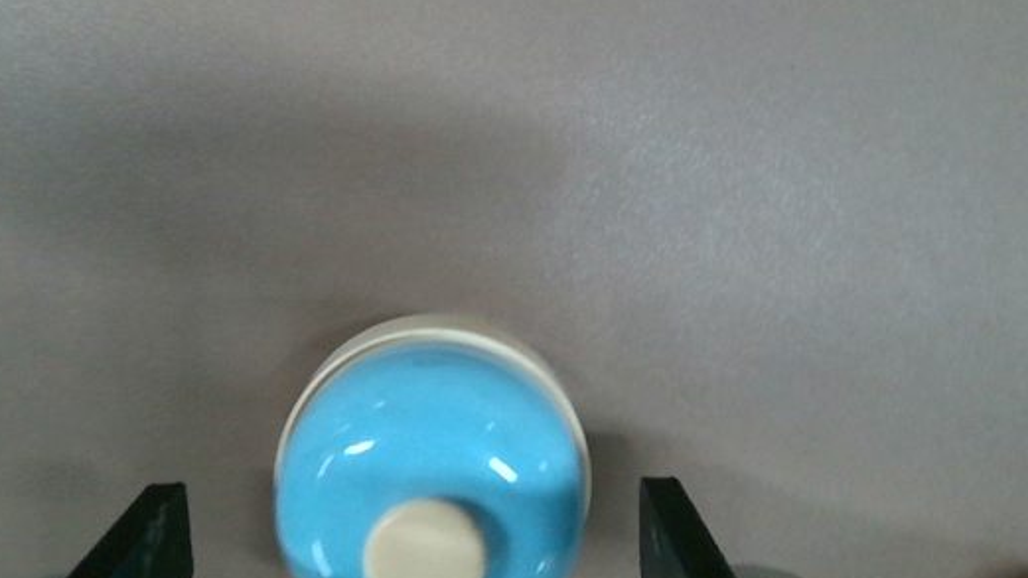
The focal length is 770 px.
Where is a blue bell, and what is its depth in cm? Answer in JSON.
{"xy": [431, 515], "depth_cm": 12.6}
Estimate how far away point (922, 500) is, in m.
0.164
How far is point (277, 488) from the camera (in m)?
0.137
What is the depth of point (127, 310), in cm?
16.2
